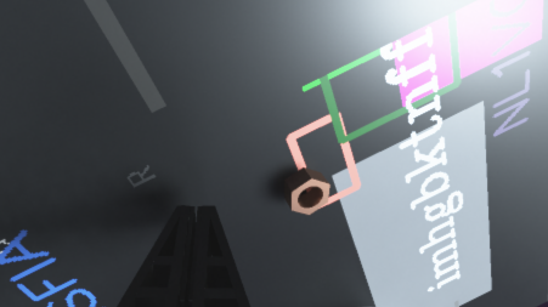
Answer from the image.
the nut ahead of fingertips along the gripper's axis: 1.6 centimeters
Euclidean distance to pixel (431,91) from fingertips: 8.5 centimeters
the nut L/R of the fingertips: Right
